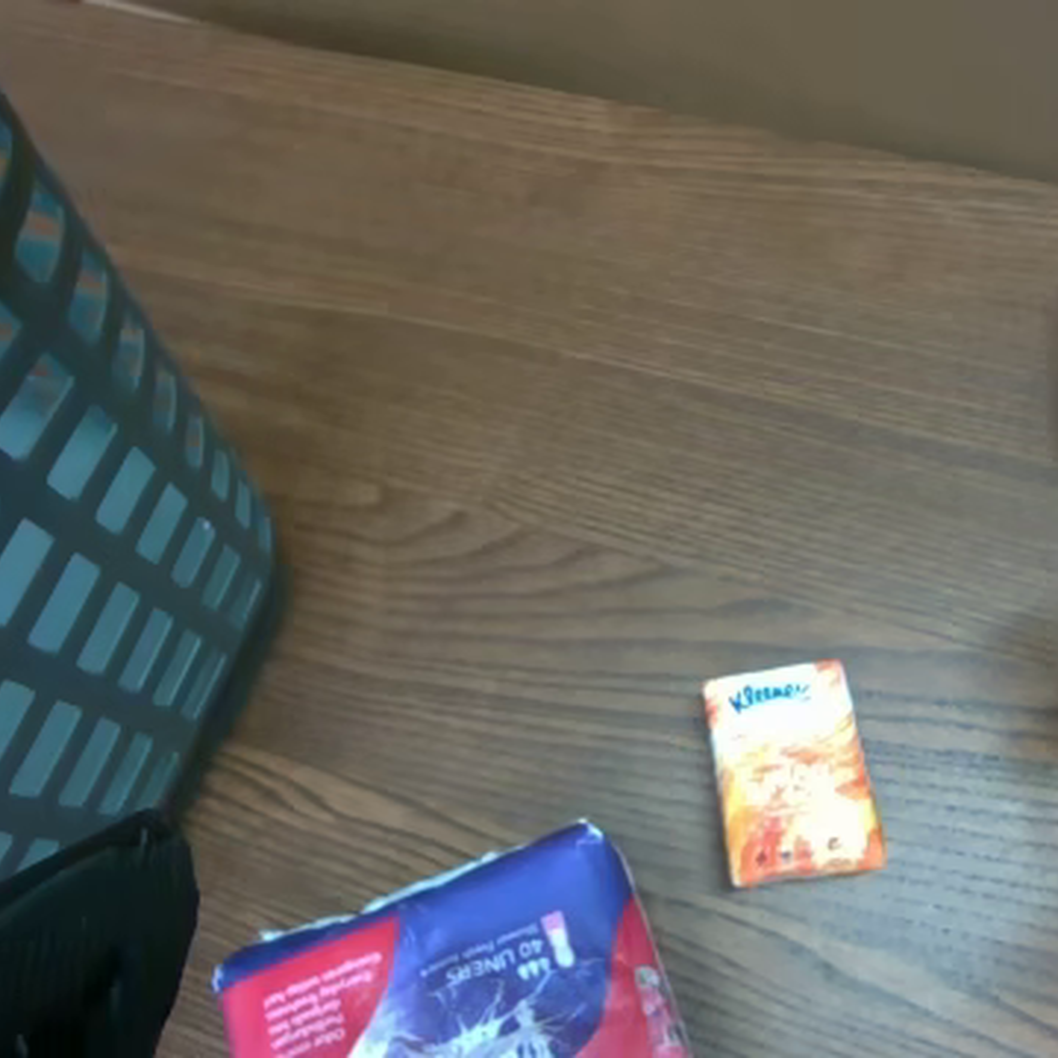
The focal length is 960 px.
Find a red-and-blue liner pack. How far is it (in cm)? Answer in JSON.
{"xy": [498, 965], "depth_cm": 29.3}
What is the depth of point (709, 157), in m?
0.50
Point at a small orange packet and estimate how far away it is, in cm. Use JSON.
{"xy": [783, 736], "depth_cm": 34.3}
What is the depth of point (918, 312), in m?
0.45
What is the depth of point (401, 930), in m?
0.30
